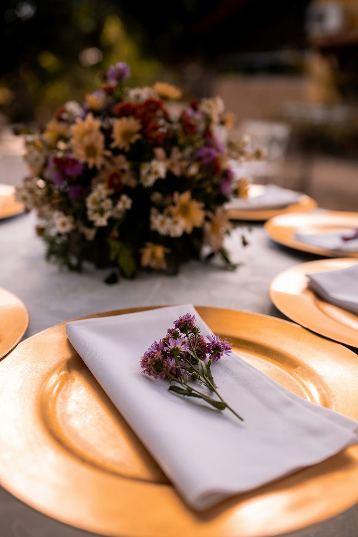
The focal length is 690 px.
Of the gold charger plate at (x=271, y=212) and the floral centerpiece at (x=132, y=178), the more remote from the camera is the gold charger plate.
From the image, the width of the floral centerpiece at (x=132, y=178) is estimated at 0.40 m.
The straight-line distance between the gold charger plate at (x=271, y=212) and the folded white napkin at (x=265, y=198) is 0.10 m.
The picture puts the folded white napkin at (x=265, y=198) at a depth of 1.87 m.
